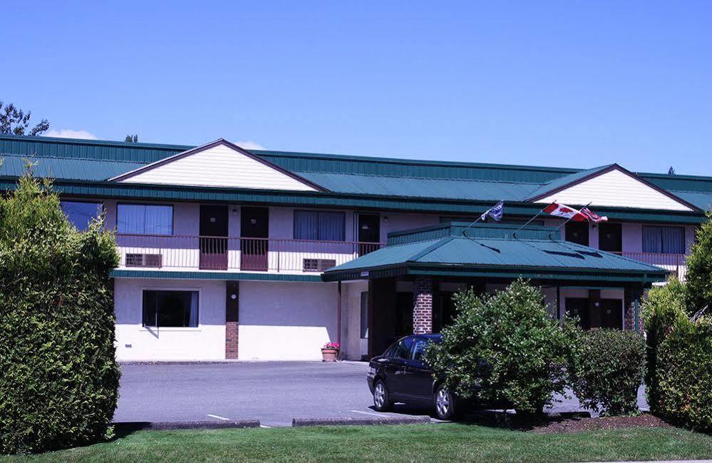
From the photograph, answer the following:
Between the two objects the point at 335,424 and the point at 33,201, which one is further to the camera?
the point at 335,424

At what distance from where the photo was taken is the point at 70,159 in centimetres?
3838

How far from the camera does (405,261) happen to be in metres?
29.1

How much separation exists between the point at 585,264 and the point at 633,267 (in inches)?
66.9

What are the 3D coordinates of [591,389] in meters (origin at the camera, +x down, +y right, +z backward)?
(2.51, 3.74, -15.89)

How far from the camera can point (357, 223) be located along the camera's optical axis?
124ft

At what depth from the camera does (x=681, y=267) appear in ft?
130

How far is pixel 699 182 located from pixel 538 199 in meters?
11.1

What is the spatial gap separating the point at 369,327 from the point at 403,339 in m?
14.6

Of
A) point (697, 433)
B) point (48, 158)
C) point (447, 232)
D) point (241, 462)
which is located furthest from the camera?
point (48, 158)

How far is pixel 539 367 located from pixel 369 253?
2109 cm

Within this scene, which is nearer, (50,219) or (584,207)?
(50,219)

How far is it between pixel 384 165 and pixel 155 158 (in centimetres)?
938

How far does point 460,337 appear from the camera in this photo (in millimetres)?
15977

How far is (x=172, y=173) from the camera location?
1417 inches

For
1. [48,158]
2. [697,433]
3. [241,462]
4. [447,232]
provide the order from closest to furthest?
[241,462] < [697,433] < [447,232] < [48,158]

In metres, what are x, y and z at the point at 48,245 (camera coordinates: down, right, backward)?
(0.18, -3.85, -12.55)

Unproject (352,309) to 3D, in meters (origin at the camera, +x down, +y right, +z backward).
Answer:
(2.90, -0.13, -37.03)

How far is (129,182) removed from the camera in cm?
3466

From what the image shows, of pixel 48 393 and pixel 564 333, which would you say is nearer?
pixel 48 393

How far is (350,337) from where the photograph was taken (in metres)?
36.9

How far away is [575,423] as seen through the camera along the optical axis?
49.9ft

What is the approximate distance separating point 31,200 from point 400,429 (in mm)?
6078
